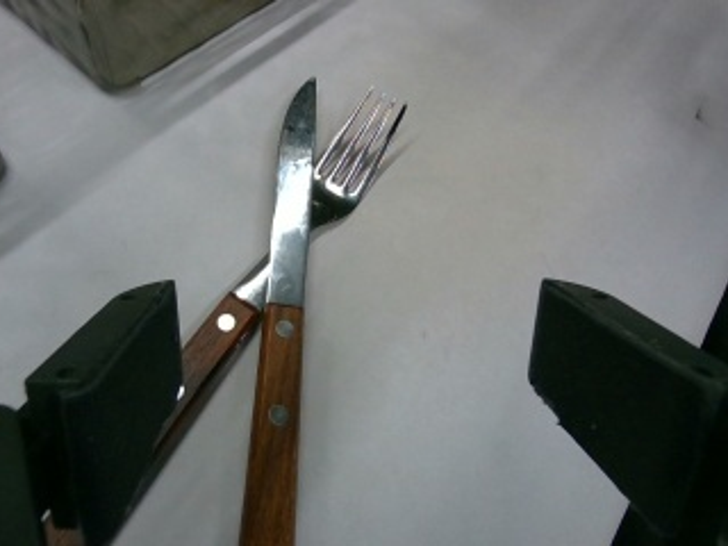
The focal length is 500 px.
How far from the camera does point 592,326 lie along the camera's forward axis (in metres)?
0.085

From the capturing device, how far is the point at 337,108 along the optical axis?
0.728ft

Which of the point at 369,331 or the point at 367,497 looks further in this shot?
the point at 369,331

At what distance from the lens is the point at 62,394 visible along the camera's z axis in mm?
59

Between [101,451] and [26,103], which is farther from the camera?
[26,103]

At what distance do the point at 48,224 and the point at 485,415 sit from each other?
0.169 metres

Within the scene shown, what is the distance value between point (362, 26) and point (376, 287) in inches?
5.66

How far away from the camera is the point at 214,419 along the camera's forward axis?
0.153 metres

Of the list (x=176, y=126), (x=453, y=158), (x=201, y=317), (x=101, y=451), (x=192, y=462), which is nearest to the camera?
(x=101, y=451)

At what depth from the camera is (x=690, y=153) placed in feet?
0.864

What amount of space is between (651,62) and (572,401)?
0.893ft

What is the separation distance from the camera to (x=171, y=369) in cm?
9.1

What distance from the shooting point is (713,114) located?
0.925 ft

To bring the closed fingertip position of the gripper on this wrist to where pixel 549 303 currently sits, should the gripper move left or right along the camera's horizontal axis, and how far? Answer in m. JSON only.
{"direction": "right", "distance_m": 0.036}

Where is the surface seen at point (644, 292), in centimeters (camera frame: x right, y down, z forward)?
(11.7, 0.8, 21.7)

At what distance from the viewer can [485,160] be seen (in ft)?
0.749

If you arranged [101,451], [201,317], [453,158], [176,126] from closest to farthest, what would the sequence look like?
[101,451], [201,317], [176,126], [453,158]

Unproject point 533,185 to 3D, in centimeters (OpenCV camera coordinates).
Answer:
(7.5, -3.9, 22.9)

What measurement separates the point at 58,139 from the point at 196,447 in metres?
0.130

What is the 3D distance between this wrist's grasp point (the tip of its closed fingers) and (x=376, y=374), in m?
0.066

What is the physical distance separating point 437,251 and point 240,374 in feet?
0.300

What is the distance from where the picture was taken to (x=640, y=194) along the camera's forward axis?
24.2 cm

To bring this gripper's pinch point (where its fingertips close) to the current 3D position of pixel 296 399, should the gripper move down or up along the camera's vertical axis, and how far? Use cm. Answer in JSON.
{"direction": "down", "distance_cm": 3.2}

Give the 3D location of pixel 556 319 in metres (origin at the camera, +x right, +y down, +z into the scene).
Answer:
(0.035, 0.009, 0.095)

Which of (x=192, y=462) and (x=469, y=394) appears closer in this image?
(x=192, y=462)

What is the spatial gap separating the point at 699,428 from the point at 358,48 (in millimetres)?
221

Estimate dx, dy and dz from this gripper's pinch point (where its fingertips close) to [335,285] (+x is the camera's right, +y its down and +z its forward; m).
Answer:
(-0.010, -0.003, 0.070)
